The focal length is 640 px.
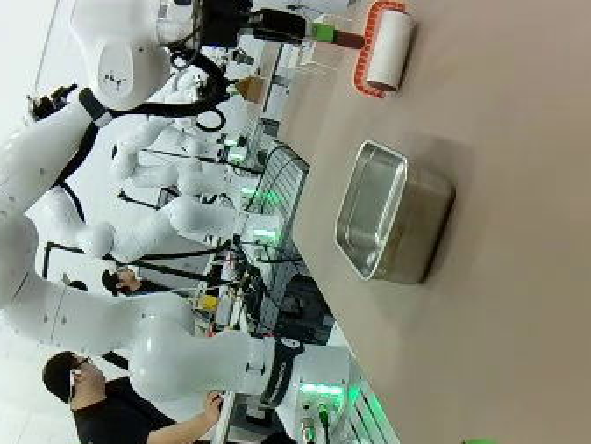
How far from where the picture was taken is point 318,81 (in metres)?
2.164

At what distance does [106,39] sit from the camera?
801 mm

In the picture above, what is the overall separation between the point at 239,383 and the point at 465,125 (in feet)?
2.153

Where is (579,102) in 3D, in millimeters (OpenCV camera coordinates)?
(208, -92, 436)

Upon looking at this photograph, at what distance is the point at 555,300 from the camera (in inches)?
16.06

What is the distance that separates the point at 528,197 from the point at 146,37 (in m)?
0.546

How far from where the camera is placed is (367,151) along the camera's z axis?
738mm

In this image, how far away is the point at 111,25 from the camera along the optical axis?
0.797 m

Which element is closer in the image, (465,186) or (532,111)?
(532,111)

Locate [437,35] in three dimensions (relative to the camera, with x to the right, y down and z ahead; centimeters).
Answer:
(17.4, -23.2, 75.9)

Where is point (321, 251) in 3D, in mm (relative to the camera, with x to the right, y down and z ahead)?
(42, 47, 1012)

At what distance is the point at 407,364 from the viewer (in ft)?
1.979

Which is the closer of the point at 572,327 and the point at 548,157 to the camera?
the point at 572,327

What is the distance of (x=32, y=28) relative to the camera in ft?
13.295

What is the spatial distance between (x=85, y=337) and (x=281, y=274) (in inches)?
52.35

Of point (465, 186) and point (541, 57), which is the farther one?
point (465, 186)

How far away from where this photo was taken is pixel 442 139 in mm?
668

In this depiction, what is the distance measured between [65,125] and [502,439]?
2.310ft

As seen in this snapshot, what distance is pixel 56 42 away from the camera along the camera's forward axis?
4.113 m

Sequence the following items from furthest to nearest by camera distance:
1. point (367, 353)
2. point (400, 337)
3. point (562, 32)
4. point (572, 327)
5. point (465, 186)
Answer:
1. point (367, 353)
2. point (400, 337)
3. point (465, 186)
4. point (562, 32)
5. point (572, 327)

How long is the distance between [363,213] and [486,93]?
227mm

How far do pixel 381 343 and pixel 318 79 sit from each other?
1.608m

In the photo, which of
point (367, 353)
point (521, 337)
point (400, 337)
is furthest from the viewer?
point (367, 353)
